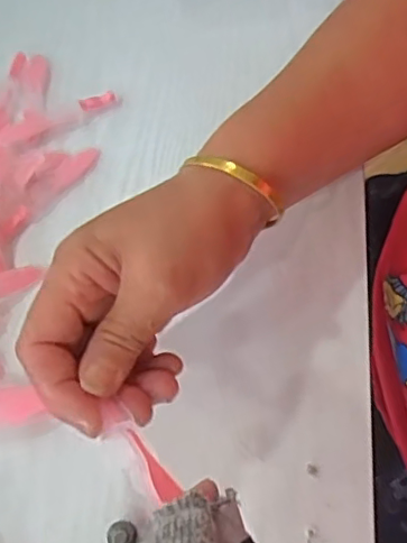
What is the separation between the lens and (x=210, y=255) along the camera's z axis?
0.266m

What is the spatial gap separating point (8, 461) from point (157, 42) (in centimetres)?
27.5

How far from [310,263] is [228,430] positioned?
3.88 inches

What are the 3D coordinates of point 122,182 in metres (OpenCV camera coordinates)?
(-0.050, -0.057, 0.404)

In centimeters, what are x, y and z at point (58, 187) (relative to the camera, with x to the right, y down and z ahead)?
(-8.6, -5.3, 39.9)

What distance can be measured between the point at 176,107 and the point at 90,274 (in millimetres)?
191

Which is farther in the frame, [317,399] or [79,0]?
[79,0]

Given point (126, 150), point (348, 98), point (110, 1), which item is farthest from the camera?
point (110, 1)

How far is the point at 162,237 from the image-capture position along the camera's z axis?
0.261 m

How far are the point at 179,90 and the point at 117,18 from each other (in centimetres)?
8.4

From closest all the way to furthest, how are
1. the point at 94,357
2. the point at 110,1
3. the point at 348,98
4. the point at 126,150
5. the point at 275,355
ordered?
the point at 94,357 → the point at 348,98 → the point at 275,355 → the point at 126,150 → the point at 110,1

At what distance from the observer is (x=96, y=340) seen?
26.9 centimetres

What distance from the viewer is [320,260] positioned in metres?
0.357

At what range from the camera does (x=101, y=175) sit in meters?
0.404

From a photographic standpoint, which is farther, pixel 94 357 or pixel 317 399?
pixel 317 399

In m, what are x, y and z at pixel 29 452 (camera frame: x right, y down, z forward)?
(-0.082, 0.085, 0.344)

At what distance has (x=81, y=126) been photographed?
421 millimetres

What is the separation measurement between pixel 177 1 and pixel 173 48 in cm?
4.6

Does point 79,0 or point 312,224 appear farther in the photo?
point 79,0

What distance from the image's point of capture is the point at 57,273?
0.893 feet

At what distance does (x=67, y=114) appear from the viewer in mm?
423

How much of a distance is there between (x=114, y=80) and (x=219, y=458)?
0.831ft

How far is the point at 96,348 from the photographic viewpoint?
26.7 centimetres
